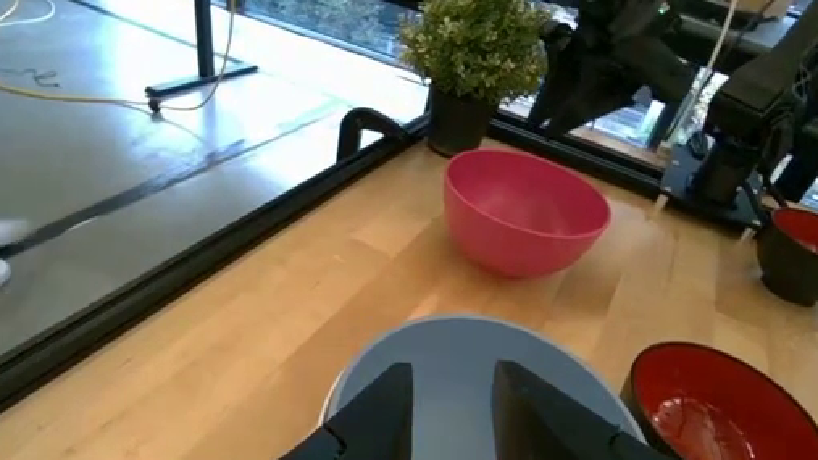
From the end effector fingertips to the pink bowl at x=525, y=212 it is 0.438 m.
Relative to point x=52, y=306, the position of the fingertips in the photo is lower.
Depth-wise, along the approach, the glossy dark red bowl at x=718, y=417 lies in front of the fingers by 0.192 m.
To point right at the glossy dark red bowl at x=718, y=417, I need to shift 0.193 m right and 0.135 m down.
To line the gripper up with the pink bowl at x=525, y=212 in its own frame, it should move 0.110 m right and 0.047 m down.
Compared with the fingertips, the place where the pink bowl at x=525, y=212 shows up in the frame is higher.
